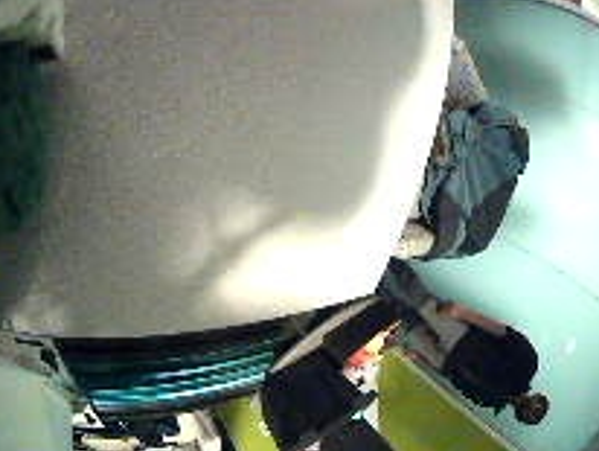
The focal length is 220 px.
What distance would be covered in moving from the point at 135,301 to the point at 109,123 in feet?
0.29

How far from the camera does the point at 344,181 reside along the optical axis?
0.480 ft

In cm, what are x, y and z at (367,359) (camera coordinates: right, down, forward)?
(34.2, 64.5, 94.6)

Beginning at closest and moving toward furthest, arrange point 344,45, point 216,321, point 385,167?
point 344,45 → point 216,321 → point 385,167

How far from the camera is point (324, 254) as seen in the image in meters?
0.17

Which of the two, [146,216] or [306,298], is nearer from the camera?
[146,216]

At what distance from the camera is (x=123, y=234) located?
3.14 inches

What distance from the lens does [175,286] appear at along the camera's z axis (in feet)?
0.34

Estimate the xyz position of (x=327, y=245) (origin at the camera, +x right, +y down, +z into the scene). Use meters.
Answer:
(0.021, 0.015, 0.163)

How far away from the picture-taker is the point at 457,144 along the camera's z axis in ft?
2.35

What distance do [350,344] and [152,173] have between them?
0.92m

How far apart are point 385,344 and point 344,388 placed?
430mm

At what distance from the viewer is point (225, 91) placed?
82 millimetres

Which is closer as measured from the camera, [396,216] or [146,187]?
[146,187]

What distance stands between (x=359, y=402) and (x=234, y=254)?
80.6 cm

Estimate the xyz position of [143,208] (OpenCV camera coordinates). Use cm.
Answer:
(-6.8, -0.8, 8.2)

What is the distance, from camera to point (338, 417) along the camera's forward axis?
56.1 centimetres

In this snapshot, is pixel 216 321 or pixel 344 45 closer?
pixel 344 45

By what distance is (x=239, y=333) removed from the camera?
0.21m

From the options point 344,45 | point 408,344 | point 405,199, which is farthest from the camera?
point 408,344

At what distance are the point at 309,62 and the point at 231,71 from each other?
0.04 m

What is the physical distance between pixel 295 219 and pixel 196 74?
9.4 cm

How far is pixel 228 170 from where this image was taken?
3.87 inches
